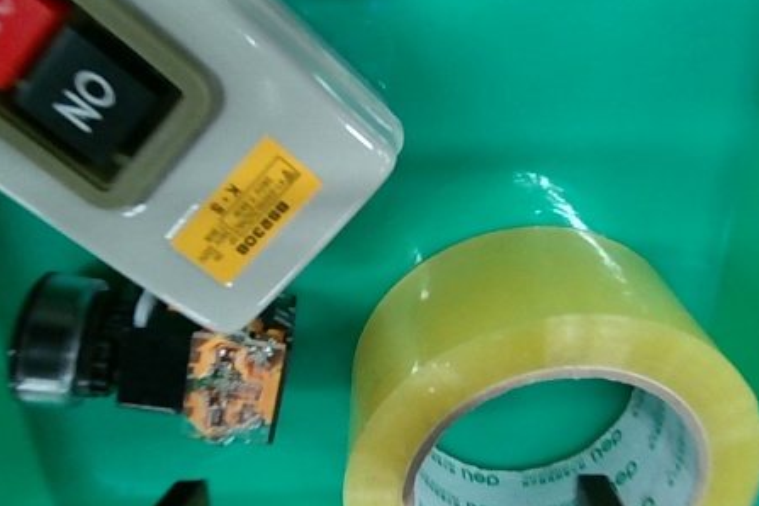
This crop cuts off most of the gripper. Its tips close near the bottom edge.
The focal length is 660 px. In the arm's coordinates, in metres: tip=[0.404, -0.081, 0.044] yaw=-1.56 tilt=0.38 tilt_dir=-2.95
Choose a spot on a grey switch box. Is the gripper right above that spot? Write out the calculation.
Grey switch box: pixel (109, 85)
Where the gripper would land: (395, 488)
Gap right in the image ≈ -0.045 m
Gap up in the image ≈ 0.104 m
Image right, in the arm's axes = (cos(yaw), sin(yaw)) = (cos(-1.56), sin(-1.56)) = (0.011, -1.000)
Image up, in the arm's axes = (-sin(yaw), cos(yaw)) = (1.000, 0.011)
Move = gap right · image right + gap up · image up = -0.045 · (0.011, -1.000) + 0.104 · (1.000, 0.011) = (0.104, 0.046) m
New position = tip + move = (0.404, -0.081) + (0.104, 0.046) = (0.508, -0.035) m
Distance to move = √(0.104² + 0.046²) = 0.114 m
Lined up (within 0.02 m)? 0.114 ≥ 0.02, so no
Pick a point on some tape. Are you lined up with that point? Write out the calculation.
Tape: pixel (550, 340)
Where the gripper would land: (395, 488)
Gap right in the image ≈ 0.037 m
Gap up in the image ≈ 0.042 m
Image right, in the arm's axes = (cos(yaw), sin(yaw)) = (cos(-1.56), sin(-1.56)) = (0.011, -1.000)
Image up, in the arm's axes = (-sin(yaw), cos(yaw)) = (1.000, 0.011)
Move = gap right · image right + gap up · image up = 0.037 · (0.011, -1.000) + 0.042 · (1.000, 0.011) = (0.042, -0.037) m
New position = tip + move = (0.404, -0.081) + (0.042, -0.037) = (0.446, -0.118) m
Distance to move = √(0.042² + (-0.037)²) = 0.056 m
Lined up (within 0.02 m)? 0.056 ≥ 0.02, so no
